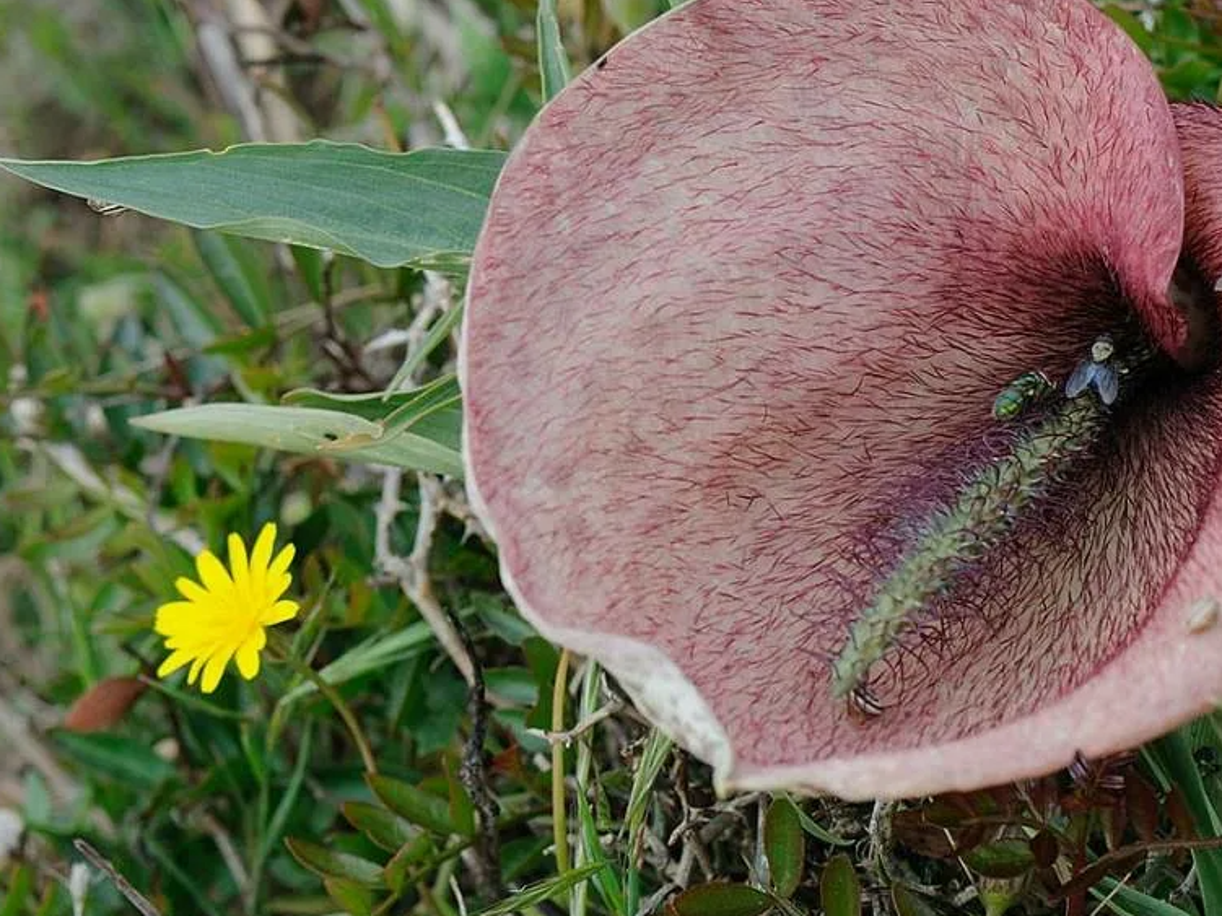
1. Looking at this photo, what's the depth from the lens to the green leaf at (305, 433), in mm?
Looks like 322 millimetres.
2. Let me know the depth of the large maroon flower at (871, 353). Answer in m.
0.305 metres.
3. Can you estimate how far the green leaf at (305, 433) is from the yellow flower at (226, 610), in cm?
Estimated: 3.3 centimetres.
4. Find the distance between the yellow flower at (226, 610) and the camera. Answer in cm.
It's roughly 33.8 centimetres from the lens.
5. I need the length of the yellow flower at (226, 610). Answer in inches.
It comes to about 1.0 inches.
